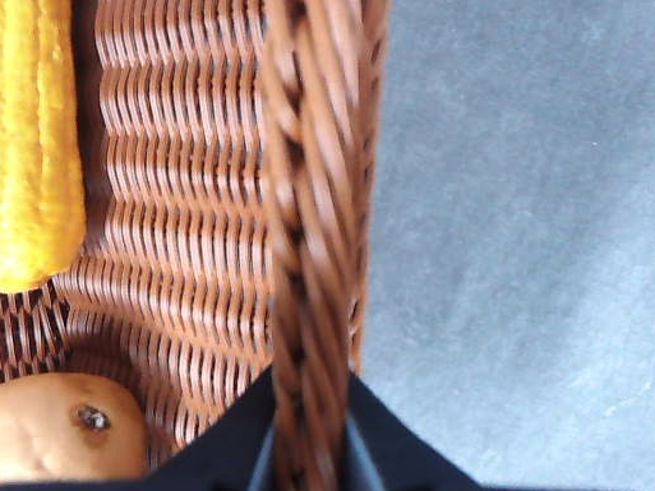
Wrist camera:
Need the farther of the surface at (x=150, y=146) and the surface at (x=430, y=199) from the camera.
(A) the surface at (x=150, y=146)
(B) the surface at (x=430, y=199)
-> B
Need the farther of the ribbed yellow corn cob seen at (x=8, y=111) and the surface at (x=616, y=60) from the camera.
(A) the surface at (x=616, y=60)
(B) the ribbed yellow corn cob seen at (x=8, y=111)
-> A
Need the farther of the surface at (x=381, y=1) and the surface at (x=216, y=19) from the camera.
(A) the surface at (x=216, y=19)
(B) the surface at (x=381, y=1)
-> A
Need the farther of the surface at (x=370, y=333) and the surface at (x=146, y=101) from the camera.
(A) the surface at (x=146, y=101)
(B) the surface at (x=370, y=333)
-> B
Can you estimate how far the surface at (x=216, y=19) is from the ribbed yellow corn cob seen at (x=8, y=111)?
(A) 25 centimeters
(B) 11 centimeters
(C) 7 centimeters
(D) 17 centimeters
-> C
